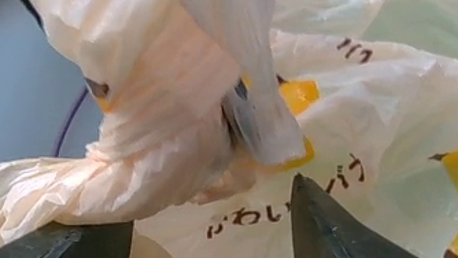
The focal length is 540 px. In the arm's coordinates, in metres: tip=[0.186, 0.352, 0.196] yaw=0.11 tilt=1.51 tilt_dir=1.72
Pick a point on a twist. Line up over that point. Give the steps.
Twist: pixel (143, 69)
Where the gripper would land: (265, 229)
Error right in the picture ≈ 0.021 m (as if seen from straight overhead; perspective puts the point's pixel left of the landing spot)
Error up in the picture ≈ -0.006 m (as if seen from straight overhead; perspective puts the point's pixel above the landing spot)
Picture right, in the arm's axes = (cos(yaw), sin(yaw)) = (cos(0.11), sin(0.11)) = (0.994, 0.110)
Picture up, in the arm's axes = (-sin(yaw), cos(yaw)) = (-0.110, 0.994)
Move = error right × picture right + error up × picture up = 0.021 × (0.994, 0.110) + (-0.006) × (-0.110, 0.994) = (0.022, -0.004) m
New position = tip + move = (0.186, 0.352) + (0.022, -0.004) = (0.208, 0.348) m
Distance to move = √(0.022² + (-0.004)²) = 0.022 m
Lined up already (within 0.02 m)? 0.022 ≥ 0.02, so no
